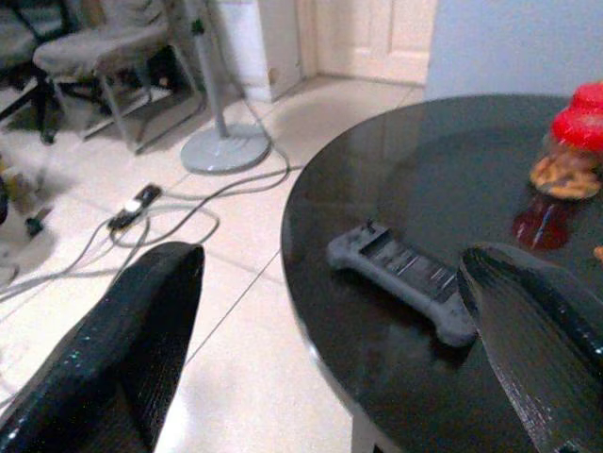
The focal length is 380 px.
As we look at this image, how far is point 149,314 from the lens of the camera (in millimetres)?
67

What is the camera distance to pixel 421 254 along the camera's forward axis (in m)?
0.369

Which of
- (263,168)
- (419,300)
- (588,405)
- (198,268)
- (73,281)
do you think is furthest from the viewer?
(263,168)

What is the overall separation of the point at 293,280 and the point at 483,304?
0.300 metres

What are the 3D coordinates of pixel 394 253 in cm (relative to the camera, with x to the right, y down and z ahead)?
(9.2, 3.0, 37.3)

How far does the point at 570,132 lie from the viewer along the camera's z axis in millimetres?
449

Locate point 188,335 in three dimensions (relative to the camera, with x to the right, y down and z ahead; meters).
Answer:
(-0.026, 0.027, 0.092)

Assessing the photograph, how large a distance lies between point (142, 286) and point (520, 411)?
0.264 ft

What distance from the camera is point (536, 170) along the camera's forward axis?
49.5 cm

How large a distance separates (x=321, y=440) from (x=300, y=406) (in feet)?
0.250

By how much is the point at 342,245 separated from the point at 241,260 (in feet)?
2.288

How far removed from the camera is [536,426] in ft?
0.243

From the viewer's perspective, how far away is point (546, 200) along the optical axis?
48.4cm

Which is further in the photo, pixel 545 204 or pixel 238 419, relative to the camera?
pixel 238 419

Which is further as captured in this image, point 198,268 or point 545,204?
point 545,204

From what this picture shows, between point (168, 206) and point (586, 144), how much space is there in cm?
109.8

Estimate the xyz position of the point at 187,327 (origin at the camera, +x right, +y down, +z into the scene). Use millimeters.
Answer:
(-26, 24, 89)

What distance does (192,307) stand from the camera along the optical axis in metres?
0.094

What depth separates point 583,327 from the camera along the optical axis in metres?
0.062

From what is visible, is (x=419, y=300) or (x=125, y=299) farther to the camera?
(x=419, y=300)

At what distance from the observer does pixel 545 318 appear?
6.8 cm

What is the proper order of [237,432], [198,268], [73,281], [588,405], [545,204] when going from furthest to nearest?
[73,281], [237,432], [545,204], [198,268], [588,405]

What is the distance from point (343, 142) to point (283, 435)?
57.9 cm
